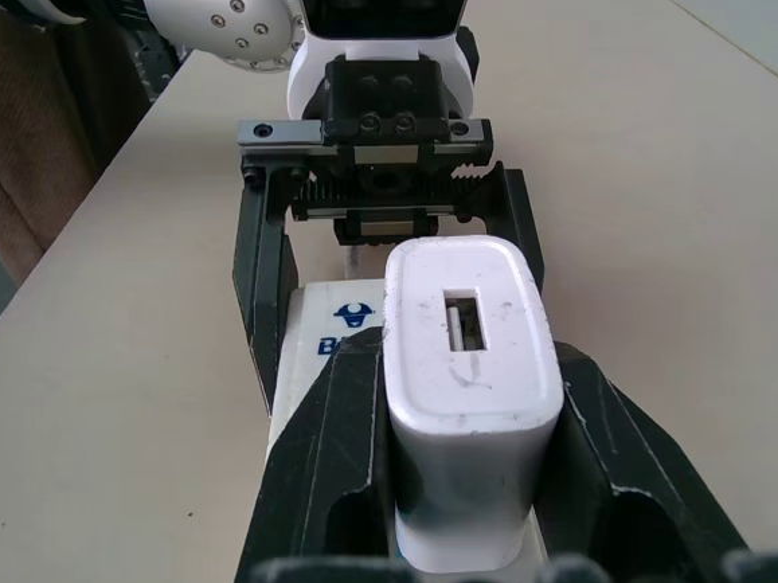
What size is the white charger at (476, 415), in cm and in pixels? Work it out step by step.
Actual span ≈ 5.5 cm
Endpoints: (464, 237), (487, 571)
Span in pixels = √((487 − 464)² + (571 − 237)²) = 335 px
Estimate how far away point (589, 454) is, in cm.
6.3
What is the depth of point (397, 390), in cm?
6.8
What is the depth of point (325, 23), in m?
0.146
